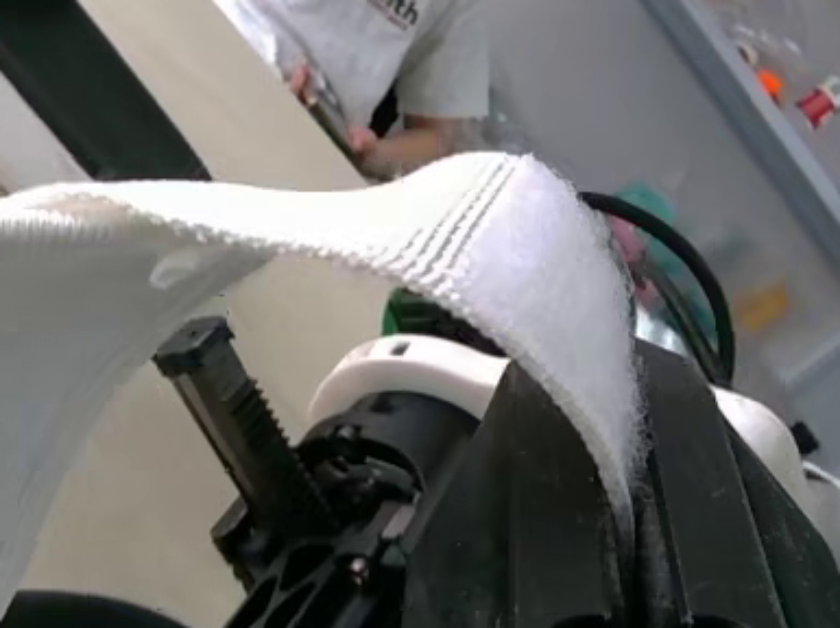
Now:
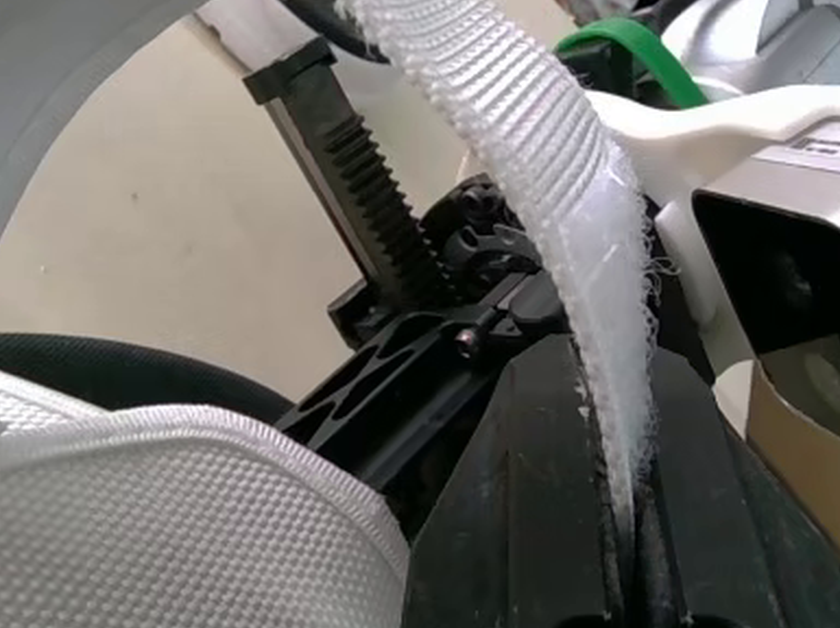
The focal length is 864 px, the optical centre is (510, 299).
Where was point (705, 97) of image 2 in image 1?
hidden
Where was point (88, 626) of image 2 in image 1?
out of view
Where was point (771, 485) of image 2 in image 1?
on the gripper
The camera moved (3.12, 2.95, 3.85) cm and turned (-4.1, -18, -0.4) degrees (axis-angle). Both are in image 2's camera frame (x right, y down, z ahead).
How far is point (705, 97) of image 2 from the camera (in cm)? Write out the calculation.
Same point in image 1: hidden, so can't triangulate
Estimated depth ≈ 16.9 cm
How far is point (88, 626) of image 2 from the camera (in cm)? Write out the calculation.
Same point in image 1: out of view, so can't triangulate
Estimated depth ≈ 8.0 cm
